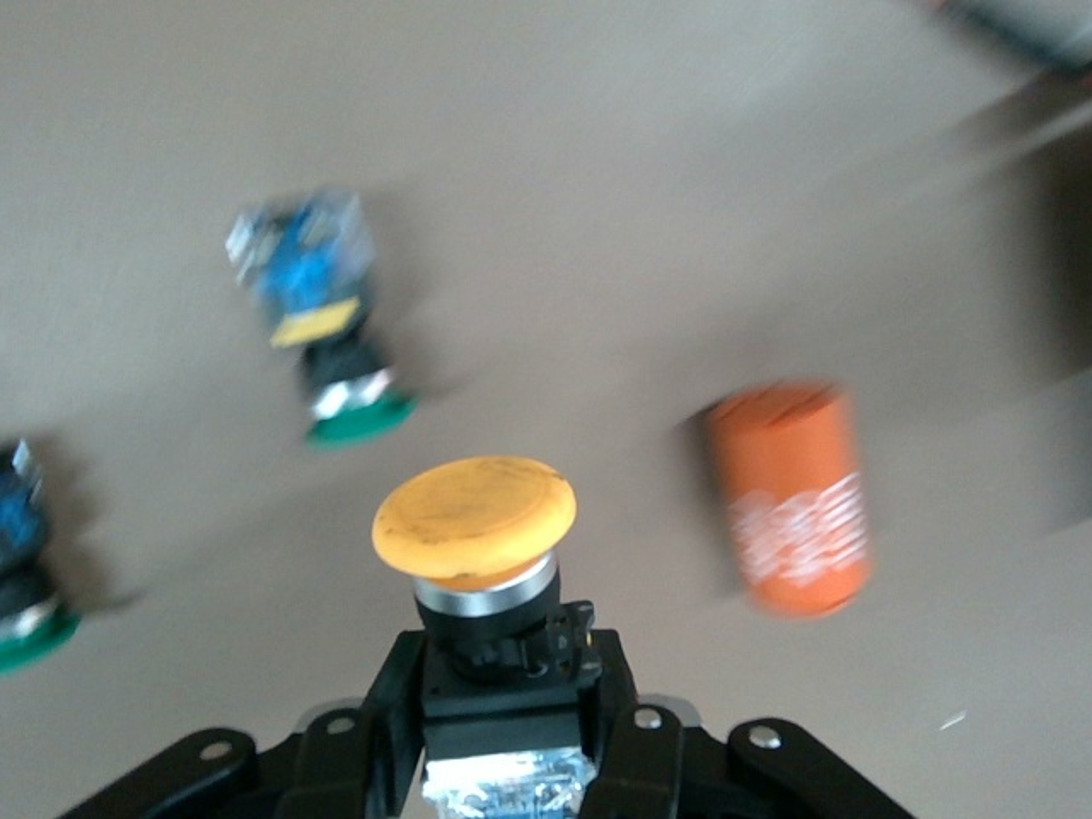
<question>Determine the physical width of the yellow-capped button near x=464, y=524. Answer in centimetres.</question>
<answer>3.6</answer>
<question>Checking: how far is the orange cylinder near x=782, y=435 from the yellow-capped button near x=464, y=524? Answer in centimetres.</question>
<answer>14.5</answer>
